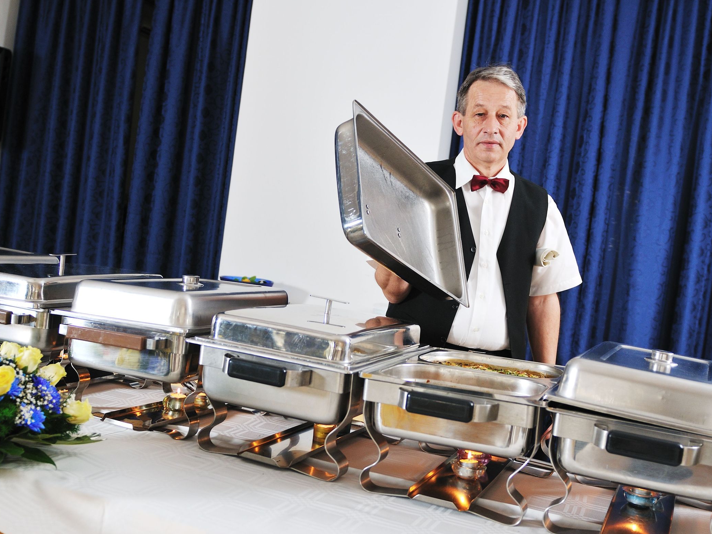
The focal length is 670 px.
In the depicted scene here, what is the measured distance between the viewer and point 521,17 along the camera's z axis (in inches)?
124

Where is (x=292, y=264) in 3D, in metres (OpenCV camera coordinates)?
(-0.31, -0.01, 3.26)

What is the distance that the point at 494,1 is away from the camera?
3.16m

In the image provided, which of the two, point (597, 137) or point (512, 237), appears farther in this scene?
point (597, 137)

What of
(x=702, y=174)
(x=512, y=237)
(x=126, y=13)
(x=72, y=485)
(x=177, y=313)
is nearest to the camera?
(x=72, y=485)

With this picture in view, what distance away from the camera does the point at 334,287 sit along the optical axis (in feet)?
10.4

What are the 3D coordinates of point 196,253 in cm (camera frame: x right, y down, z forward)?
(-95, -8, 395)

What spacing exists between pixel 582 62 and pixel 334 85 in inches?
45.5

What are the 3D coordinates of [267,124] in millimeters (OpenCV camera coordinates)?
(-441, -710, 3309)

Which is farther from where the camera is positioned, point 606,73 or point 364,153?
point 606,73

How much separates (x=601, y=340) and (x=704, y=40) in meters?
1.37

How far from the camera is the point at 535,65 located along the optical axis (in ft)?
10.2

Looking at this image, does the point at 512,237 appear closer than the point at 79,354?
No

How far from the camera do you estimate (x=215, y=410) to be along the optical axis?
133cm

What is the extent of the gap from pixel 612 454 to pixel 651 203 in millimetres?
2179

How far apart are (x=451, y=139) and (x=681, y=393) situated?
2282mm

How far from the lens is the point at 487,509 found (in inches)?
44.3

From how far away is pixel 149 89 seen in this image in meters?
3.95

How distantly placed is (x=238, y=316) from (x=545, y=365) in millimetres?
637

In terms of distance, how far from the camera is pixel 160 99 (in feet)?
13.2

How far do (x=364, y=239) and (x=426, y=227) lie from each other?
0.48 metres

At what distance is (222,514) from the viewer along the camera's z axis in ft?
3.33

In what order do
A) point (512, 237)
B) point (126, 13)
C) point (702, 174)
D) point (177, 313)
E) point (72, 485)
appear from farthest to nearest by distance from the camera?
point (126, 13), point (702, 174), point (512, 237), point (177, 313), point (72, 485)
